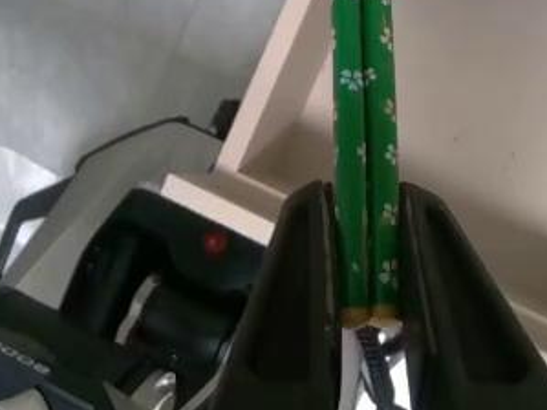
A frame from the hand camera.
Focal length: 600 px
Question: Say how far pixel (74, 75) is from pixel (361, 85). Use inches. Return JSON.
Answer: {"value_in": 42.4}

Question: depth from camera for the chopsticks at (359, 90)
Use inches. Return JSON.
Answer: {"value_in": 5.1}

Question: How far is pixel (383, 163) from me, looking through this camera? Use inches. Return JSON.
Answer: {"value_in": 4.9}

